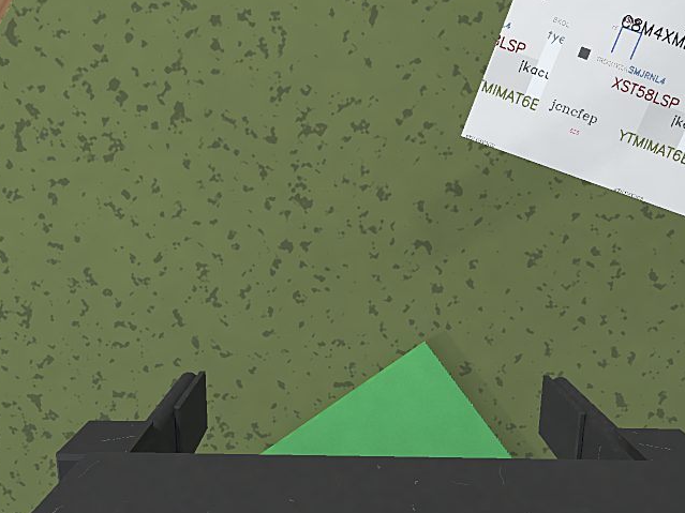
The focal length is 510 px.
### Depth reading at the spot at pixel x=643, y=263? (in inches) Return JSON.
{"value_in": 7.6}

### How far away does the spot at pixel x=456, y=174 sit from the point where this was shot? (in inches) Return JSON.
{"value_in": 7.5}

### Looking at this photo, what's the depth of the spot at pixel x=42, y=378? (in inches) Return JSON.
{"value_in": 8.2}

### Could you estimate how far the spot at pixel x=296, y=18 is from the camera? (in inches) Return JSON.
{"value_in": 7.3}

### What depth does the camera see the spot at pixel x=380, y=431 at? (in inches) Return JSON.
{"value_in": 8.0}

